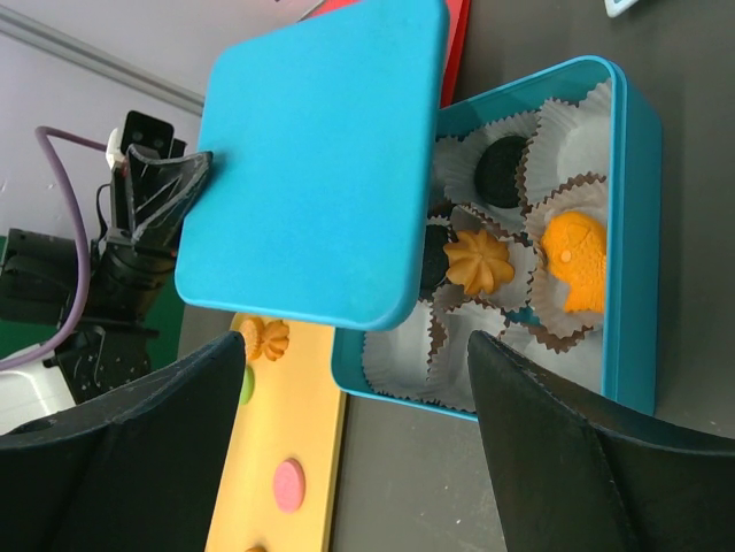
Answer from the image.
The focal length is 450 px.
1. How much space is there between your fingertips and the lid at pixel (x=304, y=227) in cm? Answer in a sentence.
The straight-line distance between the gripper tips and the lid is 11.4 centimetres.
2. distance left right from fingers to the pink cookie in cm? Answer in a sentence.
Lining my fingers up with the pink cookie takes a sideways move of 6.6 centimetres left.
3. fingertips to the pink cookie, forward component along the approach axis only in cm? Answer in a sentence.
The fingertips would come level with the pink cookie after a forward move of 4.0 centimetres.
